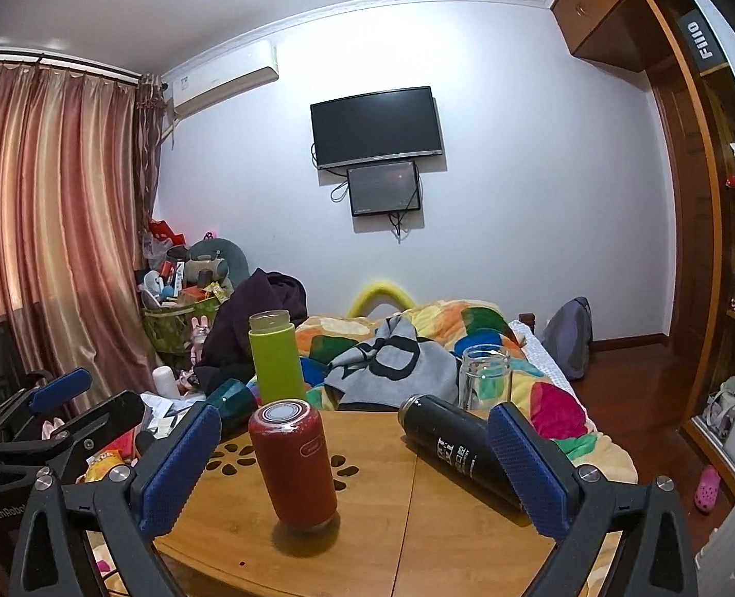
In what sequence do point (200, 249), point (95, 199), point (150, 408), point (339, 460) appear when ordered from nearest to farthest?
1. point (339, 460)
2. point (150, 408)
3. point (95, 199)
4. point (200, 249)

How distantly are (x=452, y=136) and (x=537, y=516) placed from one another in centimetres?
194.9

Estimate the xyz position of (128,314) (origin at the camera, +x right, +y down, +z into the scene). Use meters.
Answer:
(-1.522, 0.082, 1.616)

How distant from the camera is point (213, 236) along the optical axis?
6.747ft

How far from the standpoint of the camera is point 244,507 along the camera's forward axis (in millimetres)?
270

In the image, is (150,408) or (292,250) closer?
(150,408)

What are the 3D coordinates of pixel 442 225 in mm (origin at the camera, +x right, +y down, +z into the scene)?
(439, -430, 1801)

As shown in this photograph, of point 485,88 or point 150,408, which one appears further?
point 485,88

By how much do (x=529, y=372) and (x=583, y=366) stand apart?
3.966 ft

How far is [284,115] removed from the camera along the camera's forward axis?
5.873ft

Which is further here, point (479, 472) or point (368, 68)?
point (368, 68)

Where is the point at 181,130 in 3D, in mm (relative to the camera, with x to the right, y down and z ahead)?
(-1417, -1346, 1923)

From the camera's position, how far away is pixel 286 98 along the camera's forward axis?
176.0 centimetres

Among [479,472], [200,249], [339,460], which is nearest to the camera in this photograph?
[479,472]

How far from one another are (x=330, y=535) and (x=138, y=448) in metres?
0.67

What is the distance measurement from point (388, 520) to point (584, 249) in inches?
79.47

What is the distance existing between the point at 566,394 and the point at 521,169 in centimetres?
152.6

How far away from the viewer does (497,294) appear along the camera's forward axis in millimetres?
1829

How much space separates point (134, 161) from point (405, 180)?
6.518ft

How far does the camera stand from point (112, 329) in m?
1.48

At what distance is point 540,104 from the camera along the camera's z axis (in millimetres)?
1498

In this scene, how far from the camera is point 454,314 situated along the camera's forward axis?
1.07 m

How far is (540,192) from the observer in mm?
1638
